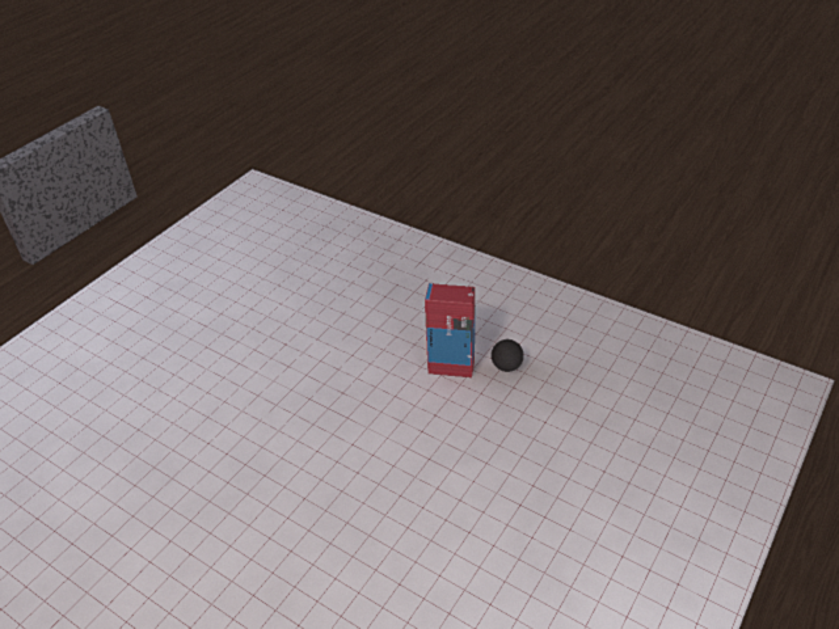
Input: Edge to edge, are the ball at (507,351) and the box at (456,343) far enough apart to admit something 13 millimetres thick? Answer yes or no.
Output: Yes.
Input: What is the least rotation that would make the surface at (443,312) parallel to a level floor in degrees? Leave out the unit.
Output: 90
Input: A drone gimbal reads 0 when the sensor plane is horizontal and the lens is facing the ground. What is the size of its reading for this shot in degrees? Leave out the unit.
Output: 47
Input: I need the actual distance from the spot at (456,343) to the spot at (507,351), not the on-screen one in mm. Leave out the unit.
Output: 64
